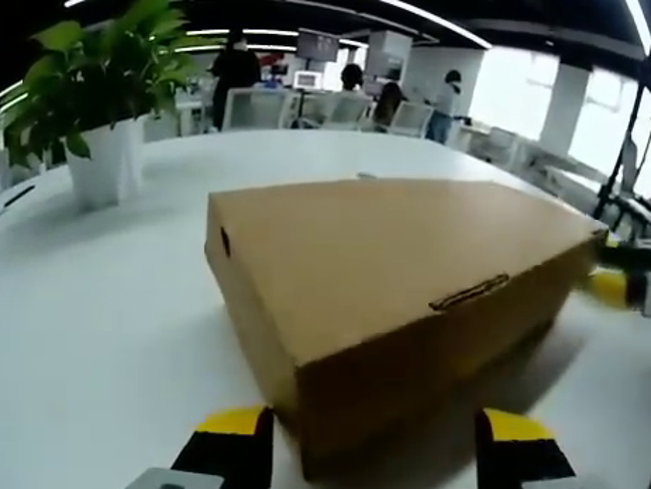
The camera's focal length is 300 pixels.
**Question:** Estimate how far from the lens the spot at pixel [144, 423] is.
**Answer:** 13.1 centimeters.

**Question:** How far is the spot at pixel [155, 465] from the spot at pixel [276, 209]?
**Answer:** 15.4 centimeters.

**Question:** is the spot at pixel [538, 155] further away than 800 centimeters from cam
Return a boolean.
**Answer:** False

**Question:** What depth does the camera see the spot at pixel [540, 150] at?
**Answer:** 356.5 centimeters.

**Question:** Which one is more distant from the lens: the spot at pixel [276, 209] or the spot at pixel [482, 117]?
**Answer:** The spot at pixel [482, 117].

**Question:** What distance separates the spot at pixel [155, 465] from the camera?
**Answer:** 11.0 centimeters.

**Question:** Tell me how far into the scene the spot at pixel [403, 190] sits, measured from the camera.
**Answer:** 18.5 centimeters.

